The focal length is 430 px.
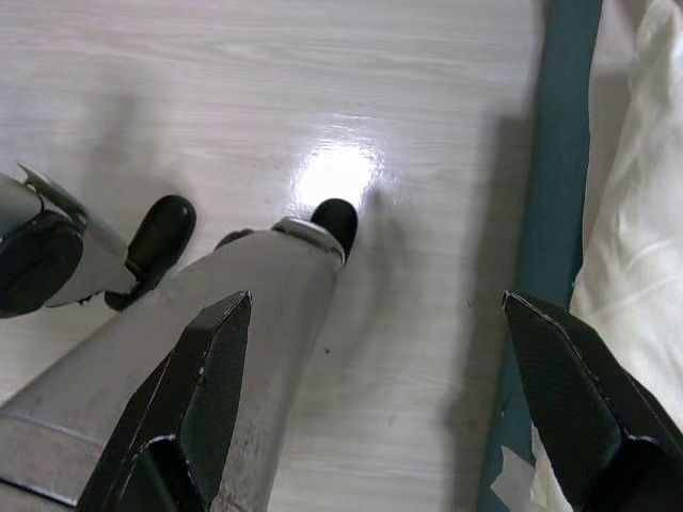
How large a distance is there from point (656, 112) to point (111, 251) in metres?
0.448

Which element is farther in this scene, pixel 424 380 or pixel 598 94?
pixel 424 380

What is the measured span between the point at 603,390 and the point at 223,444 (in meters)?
0.072

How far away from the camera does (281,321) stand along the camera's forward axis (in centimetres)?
15.8

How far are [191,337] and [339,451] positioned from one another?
655mm

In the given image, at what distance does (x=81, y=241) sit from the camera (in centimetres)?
34.2

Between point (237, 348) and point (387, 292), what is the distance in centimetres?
55.0

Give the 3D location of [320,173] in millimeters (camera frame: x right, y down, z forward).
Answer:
(-26, -104, 623)

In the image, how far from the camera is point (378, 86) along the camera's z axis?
610 mm

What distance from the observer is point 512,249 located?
62.7cm

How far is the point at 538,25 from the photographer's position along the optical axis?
59.7 cm

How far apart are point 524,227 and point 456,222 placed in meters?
0.093

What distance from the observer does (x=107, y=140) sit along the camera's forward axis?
0.623m

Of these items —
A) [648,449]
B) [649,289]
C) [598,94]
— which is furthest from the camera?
[598,94]

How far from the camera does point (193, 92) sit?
61.5 cm

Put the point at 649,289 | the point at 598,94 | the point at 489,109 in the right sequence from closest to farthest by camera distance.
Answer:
the point at 649,289 < the point at 598,94 < the point at 489,109

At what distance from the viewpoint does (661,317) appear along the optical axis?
0.227 metres

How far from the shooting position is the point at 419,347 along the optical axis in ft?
2.127

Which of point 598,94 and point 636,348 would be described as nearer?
point 636,348

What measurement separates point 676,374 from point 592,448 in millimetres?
203

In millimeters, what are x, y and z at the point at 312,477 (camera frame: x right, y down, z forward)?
(-41, 362, 674)

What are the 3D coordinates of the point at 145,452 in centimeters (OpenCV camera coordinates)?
(-3.0, 3.2, 6.7)
